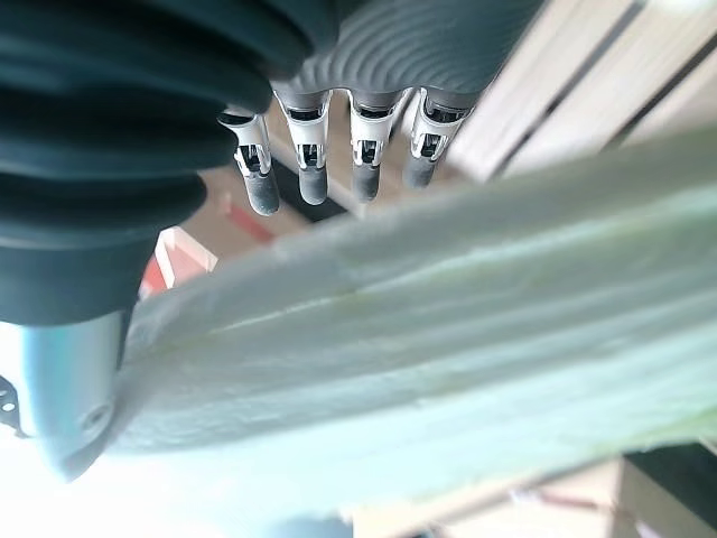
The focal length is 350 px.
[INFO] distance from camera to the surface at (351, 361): 0.104 metres.
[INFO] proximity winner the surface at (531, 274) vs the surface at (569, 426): The surface at (531, 274).
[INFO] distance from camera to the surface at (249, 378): 0.104 metres.
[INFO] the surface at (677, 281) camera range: 0.094 metres.
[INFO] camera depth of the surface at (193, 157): 0.059 metres.
